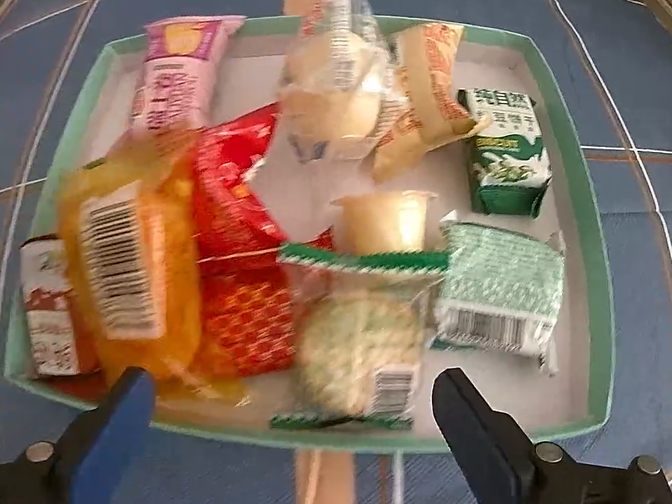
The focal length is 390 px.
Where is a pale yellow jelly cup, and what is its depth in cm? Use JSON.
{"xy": [380, 221], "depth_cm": 15.7}
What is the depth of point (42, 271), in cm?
16.0
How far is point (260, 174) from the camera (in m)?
0.208
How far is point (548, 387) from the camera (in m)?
0.154
